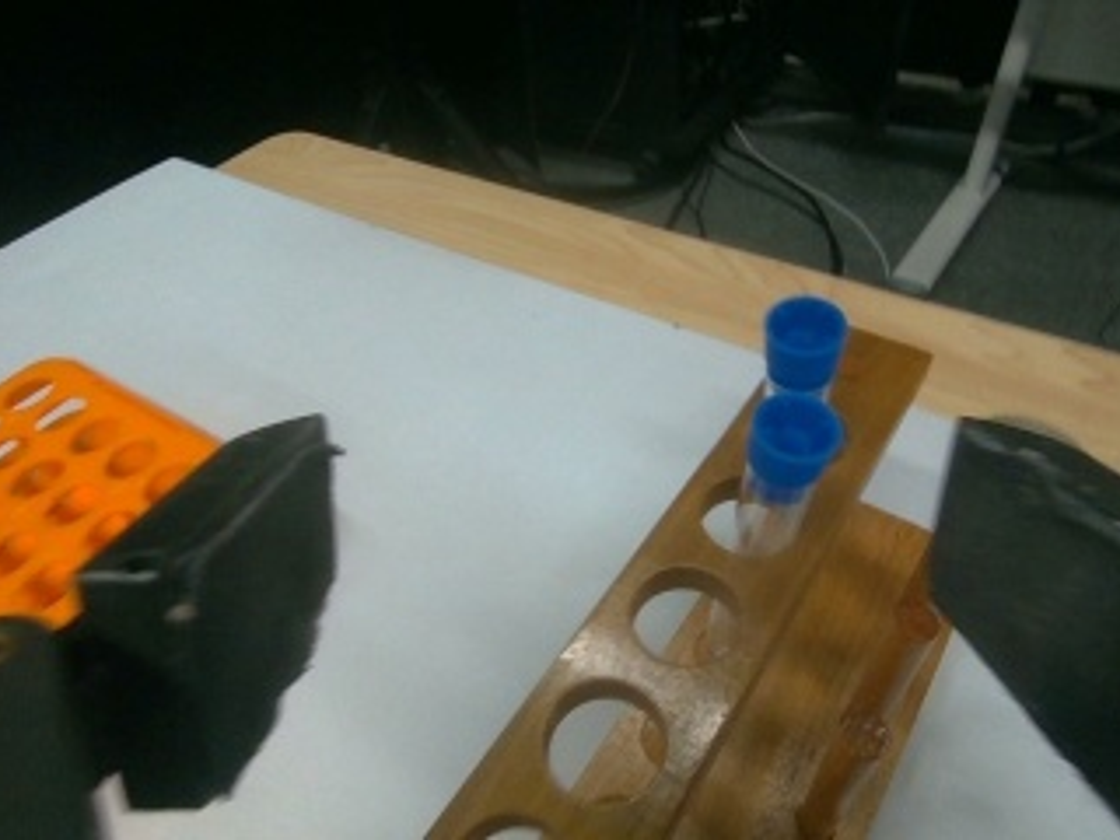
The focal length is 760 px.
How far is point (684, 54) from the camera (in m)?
1.516
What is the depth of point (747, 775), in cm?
20.0
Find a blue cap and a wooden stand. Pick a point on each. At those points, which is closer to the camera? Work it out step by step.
Blue cap: at (806, 327), depth ~ 15.8 cm
Wooden stand: at (750, 750), depth ~ 20.4 cm
Compare the depths: 15.8 < 20.4
Answer: blue cap
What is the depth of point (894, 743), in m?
0.202
